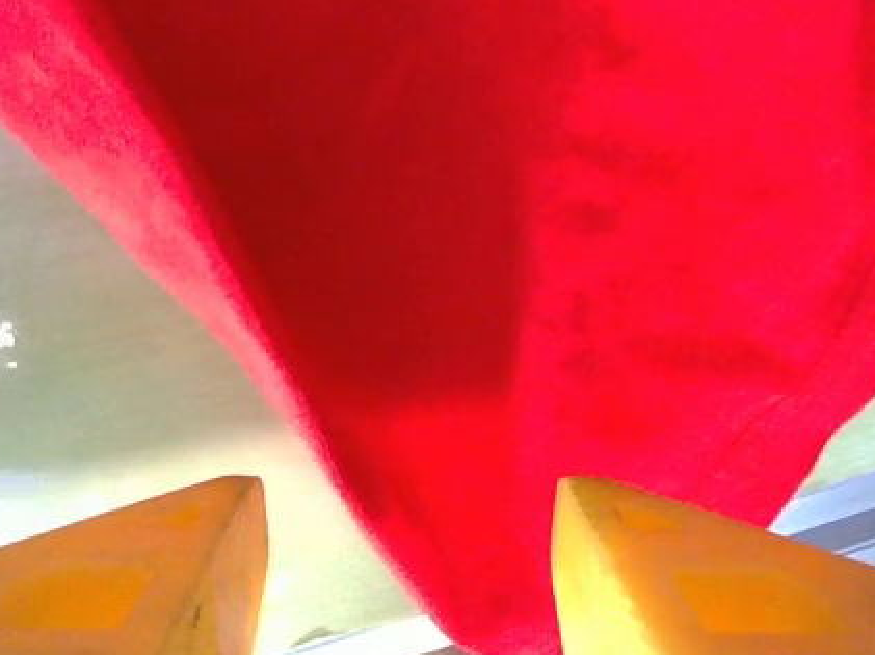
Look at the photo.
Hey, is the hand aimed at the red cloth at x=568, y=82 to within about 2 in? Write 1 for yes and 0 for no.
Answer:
1
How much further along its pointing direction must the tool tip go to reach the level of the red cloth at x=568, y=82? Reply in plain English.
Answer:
The red cloth at x=568, y=82: 1.8 in.
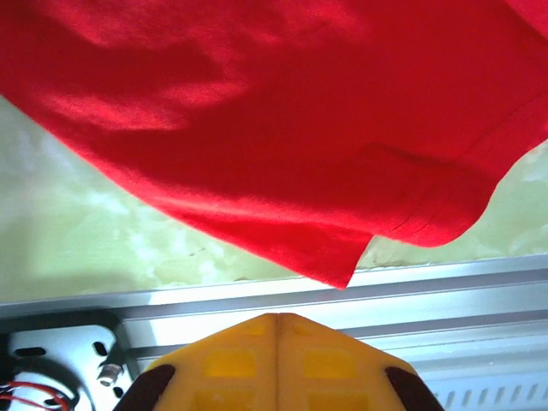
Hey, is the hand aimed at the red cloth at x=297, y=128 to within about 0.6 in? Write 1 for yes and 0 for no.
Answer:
0
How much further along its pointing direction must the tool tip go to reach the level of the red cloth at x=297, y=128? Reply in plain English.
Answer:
The red cloth at x=297, y=128: 2.6 in.
